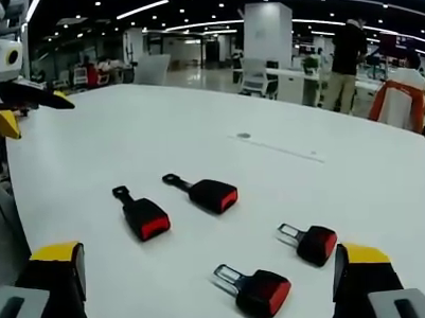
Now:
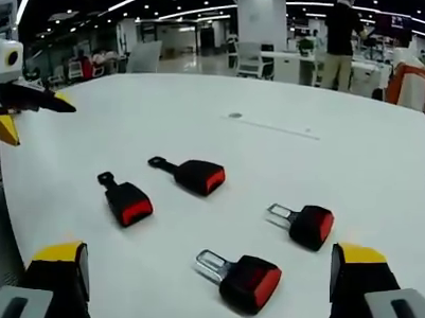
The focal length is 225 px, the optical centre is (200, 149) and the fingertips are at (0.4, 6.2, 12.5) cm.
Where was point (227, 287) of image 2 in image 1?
[244, 298]
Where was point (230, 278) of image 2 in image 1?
[246, 290]
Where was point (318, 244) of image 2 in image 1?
[323, 260]
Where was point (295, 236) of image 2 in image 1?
[302, 254]
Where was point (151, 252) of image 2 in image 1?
[170, 266]
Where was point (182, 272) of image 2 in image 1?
[200, 285]
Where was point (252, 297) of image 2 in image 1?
[267, 306]
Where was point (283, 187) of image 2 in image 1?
[291, 206]
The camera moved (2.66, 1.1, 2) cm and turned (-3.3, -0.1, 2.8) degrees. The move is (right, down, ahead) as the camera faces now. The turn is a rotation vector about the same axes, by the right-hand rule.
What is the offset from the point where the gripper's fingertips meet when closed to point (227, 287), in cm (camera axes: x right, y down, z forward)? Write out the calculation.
Same point in image 1: (244, 298)
Lens distortion: too large to triangulate
Depth by eye ≈ 17.3 cm
Right of the camera ≈ 2.4 cm
Down from the camera ≈ 12.3 cm
From the fingertips = (right, down, depth) - fingertips = (2.4, 12.3, 17.3) - (0.4, 6.2, 12.5) = (2.0, 6.1, 4.8) cm
If I closed now, would that point be between the fingertips? no
